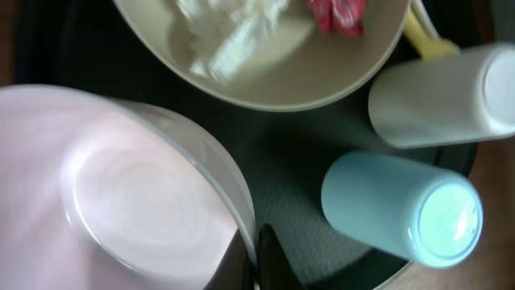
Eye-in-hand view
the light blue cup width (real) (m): 0.063
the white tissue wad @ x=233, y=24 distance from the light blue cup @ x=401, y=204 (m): 0.147
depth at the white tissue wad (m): 0.157
